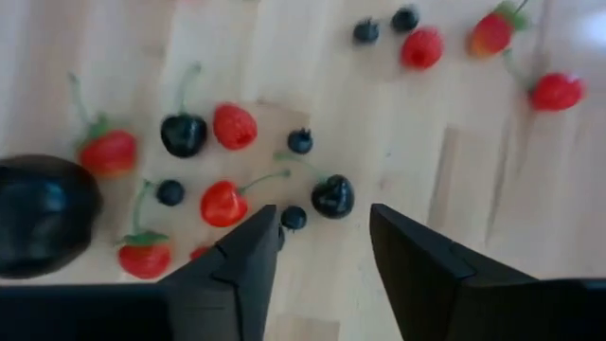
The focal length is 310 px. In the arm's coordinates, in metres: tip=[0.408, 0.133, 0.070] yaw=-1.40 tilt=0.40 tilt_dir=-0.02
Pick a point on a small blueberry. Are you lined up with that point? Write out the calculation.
Small blueberry: pixel (294, 218)
Going straight down, the gripper lands at: (309, 204)
Offset right in the picture ≈ -0.008 m
Offset up in the picture ≈ -0.008 m
Picture right, in the arm's axes = (cos(yaw), sin(yaw)) = (cos(-1.40), sin(-1.40)) = (0.170, -0.985)
Picture up, in the arm's axes = (-sin(yaw), cos(yaw)) = (0.985, 0.170)
Move = offset right × picture right + offset up × picture up = -0.008 × (0.170, -0.985) + (-0.008) × (0.985, 0.170) = (-0.009, 0.007) m
New position = tip + move = (0.408, 0.133) + (-0.009, 0.007) = (0.399, 0.140) m
Distance to move = √((-0.009)² + 0.007²) = 0.011 m
Lined up (within 0.02 m)? 0.011 < 0.02, so yes
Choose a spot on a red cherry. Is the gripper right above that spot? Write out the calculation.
Red cherry: pixel (222, 203)
Going straight down, the gripper lands at: (309, 204)
Offset right in the picture ≈ -0.047 m
Offset up in the picture ≈ 0.002 m
Picture right, in the arm's axes = (cos(yaw), sin(yaw)) = (cos(-1.40), sin(-1.40)) = (0.170, -0.985)
Picture up, in the arm's axes = (-sin(yaw), cos(yaw)) = (0.985, 0.170)
Move = offset right × picture right + offset up × picture up = -0.047 × (0.170, -0.985) + 0.002 × (0.985, 0.170) = (-0.006, 0.047) m
New position = tip + move = (0.408, 0.133) + (-0.006, 0.047) = (0.402, 0.180) m
Distance to move = √((-0.006)² + 0.047²) = 0.047 m
Lined up (within 0.02 m)? 0.047 ≥ 0.02, so no
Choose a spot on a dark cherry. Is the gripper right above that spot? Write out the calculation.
Dark cherry: pixel (332, 195)
Going straight down, the gripper lands at: (309, 204)
Offset right in the picture ≈ 0.013 m
Offset up in the picture ≈ 0.006 m
Picture right, in the arm's axes = (cos(yaw), sin(yaw)) = (cos(-1.40), sin(-1.40)) = (0.170, -0.985)
Picture up, in the arm's axes = (-sin(yaw), cos(yaw)) = (0.985, 0.170)
Move = offset right × picture right + offset up × picture up = 0.013 × (0.170, -0.985) + 0.006 × (0.985, 0.170) = (0.008, -0.012) m
New position = tip + move = (0.408, 0.133) + (0.008, -0.012) = (0.416, 0.121) m
Distance to move = √(0.008² + (-0.012)²) = 0.014 m
Lined up (within 0.02 m)? 0.014 < 0.02, so yes
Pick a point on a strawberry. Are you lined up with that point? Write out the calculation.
Strawberry: pixel (233, 127)
Going straight down, the gripper lands at: (309, 204)
Offset right in the picture ≈ -0.042 m
Offset up in the picture ≈ 0.043 m
Picture right, in the arm's axes = (cos(yaw), sin(yaw)) = (cos(-1.40), sin(-1.40)) = (0.170, -0.985)
Picture up, in the arm's axes = (-sin(yaw), cos(yaw)) = (0.985, 0.170)
Move = offset right × picture right + offset up × picture up = -0.042 × (0.170, -0.985) + 0.043 × (0.985, 0.170) = (0.035, 0.049) m
New position = tip + move = (0.408, 0.133) + (0.035, 0.049) = (0.443, 0.182) m
Distance to move = √(0.035² + 0.049²) = 0.060 m
Lined up (within 0.02 m)? 0.060 ≥ 0.02, so no
